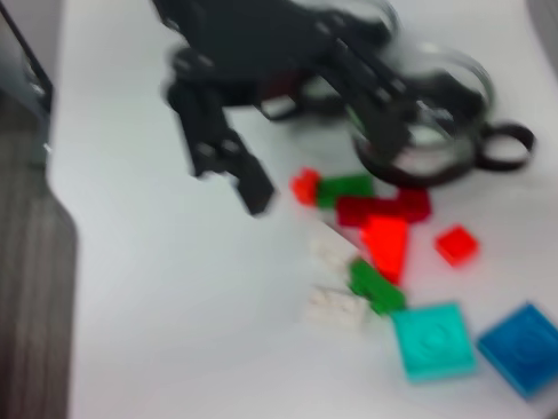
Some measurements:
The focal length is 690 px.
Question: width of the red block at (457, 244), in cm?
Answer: 1.8 centimeters

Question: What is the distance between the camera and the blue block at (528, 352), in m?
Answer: 0.314 meters

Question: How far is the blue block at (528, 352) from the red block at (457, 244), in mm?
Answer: 61 millimeters

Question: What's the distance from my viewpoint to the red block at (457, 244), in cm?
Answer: 35.3 centimeters

